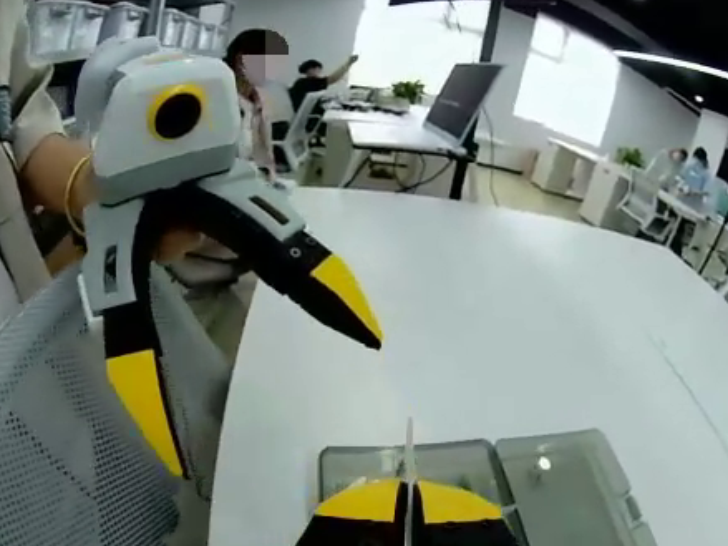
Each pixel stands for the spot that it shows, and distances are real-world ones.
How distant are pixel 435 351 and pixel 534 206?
366.7 centimetres

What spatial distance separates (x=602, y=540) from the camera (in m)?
0.145

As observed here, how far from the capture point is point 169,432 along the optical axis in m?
0.105

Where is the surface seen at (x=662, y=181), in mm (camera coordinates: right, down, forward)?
(2969, -1098, 2553)

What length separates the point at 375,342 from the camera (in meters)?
0.162

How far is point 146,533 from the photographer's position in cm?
15.0

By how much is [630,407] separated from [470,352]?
20.3 centimetres

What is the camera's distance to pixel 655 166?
113.34 inches

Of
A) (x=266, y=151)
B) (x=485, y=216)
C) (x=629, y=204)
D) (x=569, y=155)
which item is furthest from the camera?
(x=569, y=155)

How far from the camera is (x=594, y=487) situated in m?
0.184

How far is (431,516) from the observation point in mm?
72

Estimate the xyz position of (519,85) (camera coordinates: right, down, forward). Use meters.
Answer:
(2.039, -2.722, 4.074)

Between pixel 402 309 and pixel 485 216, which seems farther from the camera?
pixel 485 216

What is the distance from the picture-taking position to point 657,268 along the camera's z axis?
0.676 meters

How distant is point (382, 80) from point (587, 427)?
4.713 meters

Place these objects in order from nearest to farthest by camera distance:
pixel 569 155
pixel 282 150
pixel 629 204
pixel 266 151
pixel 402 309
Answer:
1. pixel 402 309
2. pixel 266 151
3. pixel 282 150
4. pixel 629 204
5. pixel 569 155

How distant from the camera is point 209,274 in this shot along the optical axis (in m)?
1.095

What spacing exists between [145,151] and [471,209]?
70.5cm

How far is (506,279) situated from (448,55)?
4.560m

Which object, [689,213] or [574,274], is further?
[689,213]

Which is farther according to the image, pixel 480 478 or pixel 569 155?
pixel 569 155

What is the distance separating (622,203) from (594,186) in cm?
49.9

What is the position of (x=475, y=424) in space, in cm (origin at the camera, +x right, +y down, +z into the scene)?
(9.4, 12.8, 26.8)
